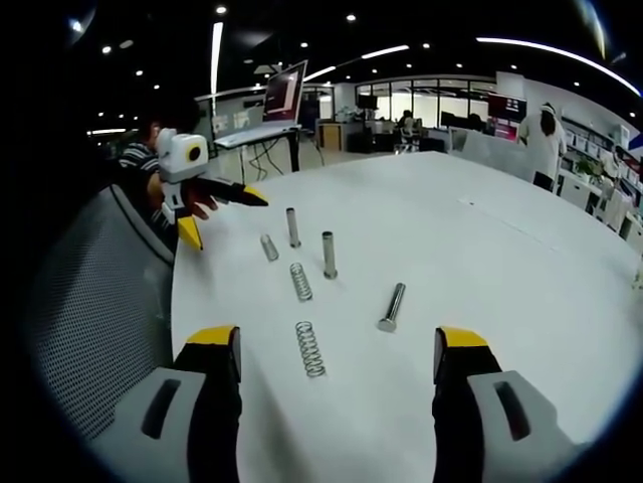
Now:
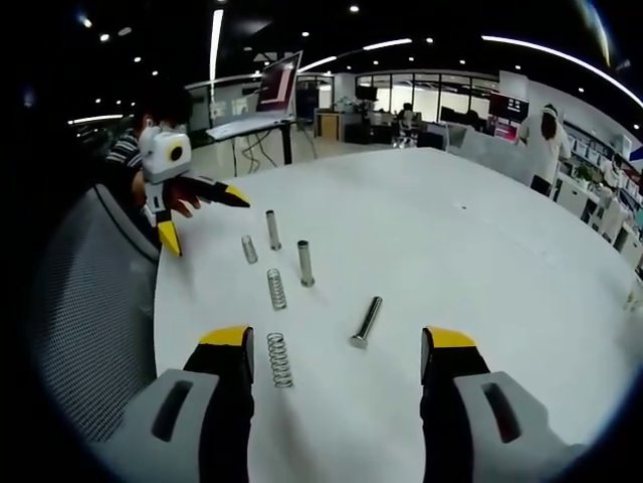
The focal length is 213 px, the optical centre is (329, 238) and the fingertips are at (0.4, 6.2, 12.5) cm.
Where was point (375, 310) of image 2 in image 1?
[400, 295]
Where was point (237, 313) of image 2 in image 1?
[260, 308]
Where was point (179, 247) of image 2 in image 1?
[200, 241]
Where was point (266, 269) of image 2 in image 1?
[289, 263]
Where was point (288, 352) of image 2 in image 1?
[317, 341]
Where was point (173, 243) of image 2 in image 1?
[194, 237]
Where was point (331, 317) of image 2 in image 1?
[356, 305]
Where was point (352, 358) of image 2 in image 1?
[380, 343]
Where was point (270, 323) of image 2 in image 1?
[296, 314]
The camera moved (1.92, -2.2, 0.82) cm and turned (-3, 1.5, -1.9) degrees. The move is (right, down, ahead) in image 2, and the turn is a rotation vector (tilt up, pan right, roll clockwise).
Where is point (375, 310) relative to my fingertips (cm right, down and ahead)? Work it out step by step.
Same point in image 1: (400, 295)
Lens distortion: small
With the camera's turn undone = (400, 295) rotated by (3, -1.5, 1.9) degrees = (391, 285)
Parallax in y = 285 − 310 = -25 px
Pixels from centre = 285 − 238 = 47 px
Depth = (focal length × move down − pixels from centre × move ahead) / parallax = (213 × (-2.2) − 47 × 0.82) / (-25) = (-468.6 − 38.54) / (-25) = -507.14 / (-25) = 20.3 cm
Right of the camera ≈ 4.7 cm
Down from the camera ≈ 7.3 cm
From the fingertips = (right, down, depth) − fingertips = (4.7, 7.3, 20.3) − (0.4, 6.2, 12.5) = (4.3, 1.1, 7.8) cm
Would closing now pinch that exact spot? no
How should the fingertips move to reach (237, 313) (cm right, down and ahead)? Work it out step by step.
Same point in image 1: (260, 308)
Lens distortion: too large to triangulate
Depth by eye ≈ 21.0 cm
Right of the camera ≈ -10.2 cm
Down from the camera ≈ 8.3 cm
From the fingertips = (right, down, depth) − fingertips = (-10.2, 8.3, 21.0) − (0.4, 6.2, 12.5) = (-10.6, 2.1, 8.5) cm
Would closing now pinch that exact spot? no
